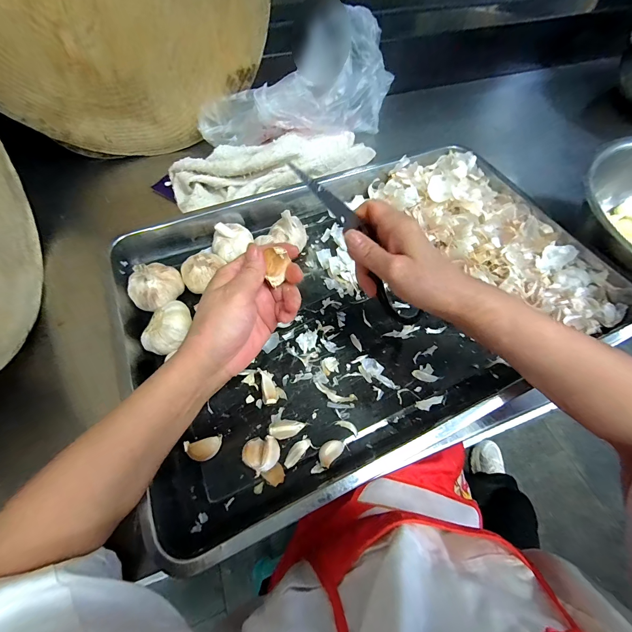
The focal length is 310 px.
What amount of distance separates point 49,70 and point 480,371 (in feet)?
2.241

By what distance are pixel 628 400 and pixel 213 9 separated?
643 millimetres

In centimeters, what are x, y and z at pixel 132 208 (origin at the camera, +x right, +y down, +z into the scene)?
(-34.6, -20.3, 57.7)

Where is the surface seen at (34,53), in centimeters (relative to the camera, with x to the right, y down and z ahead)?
(-36.3, -33.7, 39.3)

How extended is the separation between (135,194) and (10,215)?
21.5cm

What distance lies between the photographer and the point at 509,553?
24.8 cm

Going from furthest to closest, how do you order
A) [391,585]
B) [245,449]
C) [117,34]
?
[117,34]
[245,449]
[391,585]

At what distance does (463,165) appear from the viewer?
478mm

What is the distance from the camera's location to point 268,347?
0.375m

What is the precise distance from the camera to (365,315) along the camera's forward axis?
40.4 centimetres

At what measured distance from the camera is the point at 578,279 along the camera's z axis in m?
0.392

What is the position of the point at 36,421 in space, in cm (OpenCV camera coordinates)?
(-34.3, 12.9, 37.5)

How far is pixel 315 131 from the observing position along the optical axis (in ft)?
1.660

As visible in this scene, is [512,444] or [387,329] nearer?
[387,329]

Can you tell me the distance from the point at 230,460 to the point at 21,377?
0.291 metres

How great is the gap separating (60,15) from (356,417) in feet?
1.977

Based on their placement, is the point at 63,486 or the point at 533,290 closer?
the point at 63,486

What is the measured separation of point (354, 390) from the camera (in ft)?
1.167

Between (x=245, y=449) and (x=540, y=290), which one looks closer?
(x=245, y=449)

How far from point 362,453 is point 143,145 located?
59.6 centimetres

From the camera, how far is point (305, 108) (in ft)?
1.531

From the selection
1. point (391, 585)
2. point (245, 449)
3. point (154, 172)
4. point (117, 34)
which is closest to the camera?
point (391, 585)

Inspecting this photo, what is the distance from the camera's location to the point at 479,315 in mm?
244
